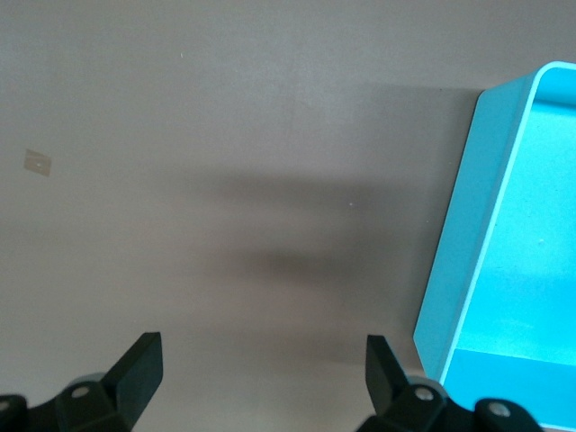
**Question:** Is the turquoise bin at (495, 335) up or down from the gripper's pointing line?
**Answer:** To aim directly at the turquoise bin at (495, 335), the end effector must shift, in its own frame, down.

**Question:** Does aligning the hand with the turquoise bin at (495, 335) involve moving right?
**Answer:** Yes.

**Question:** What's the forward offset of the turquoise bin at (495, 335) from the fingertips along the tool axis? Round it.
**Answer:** The forward distance from the fingertips along the tool axis to the turquoise bin at (495, 335) is 0.24 m.

